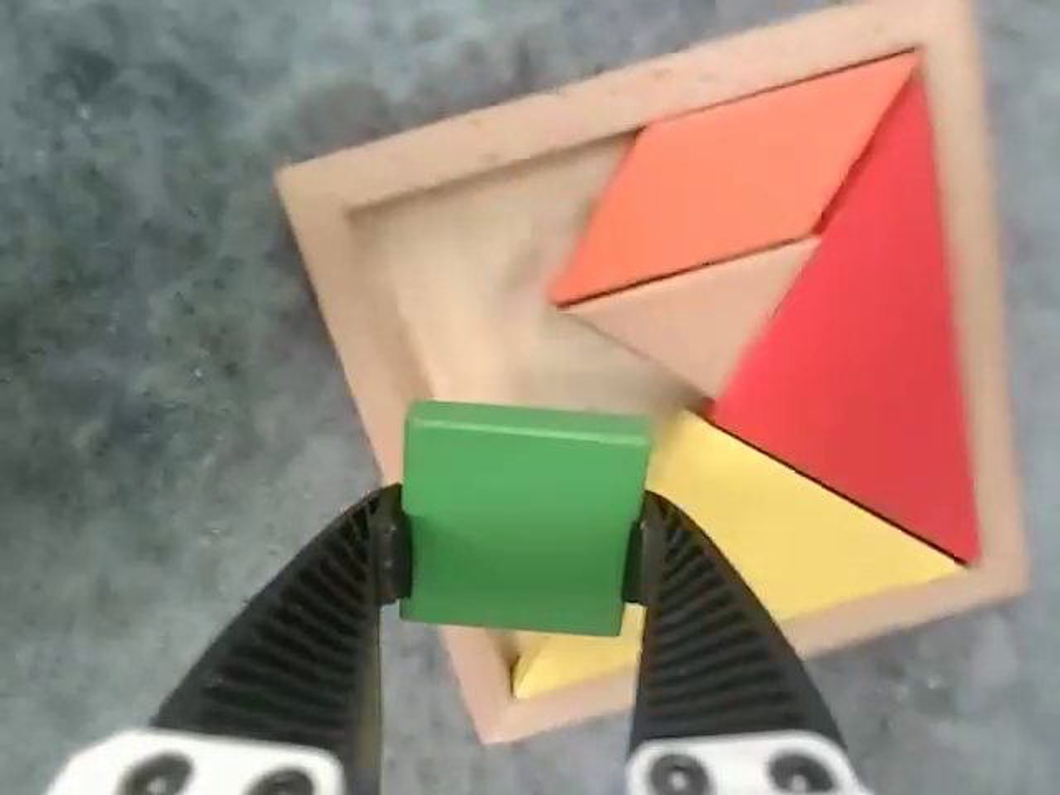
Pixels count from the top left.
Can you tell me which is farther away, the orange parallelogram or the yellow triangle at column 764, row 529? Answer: The yellow triangle
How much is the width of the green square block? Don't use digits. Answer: Four centimetres
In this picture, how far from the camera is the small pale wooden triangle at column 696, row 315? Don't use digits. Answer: Fourteen centimetres
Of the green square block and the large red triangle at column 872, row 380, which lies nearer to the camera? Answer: The green square block
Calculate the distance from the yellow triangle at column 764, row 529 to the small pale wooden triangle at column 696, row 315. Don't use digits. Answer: Five centimetres
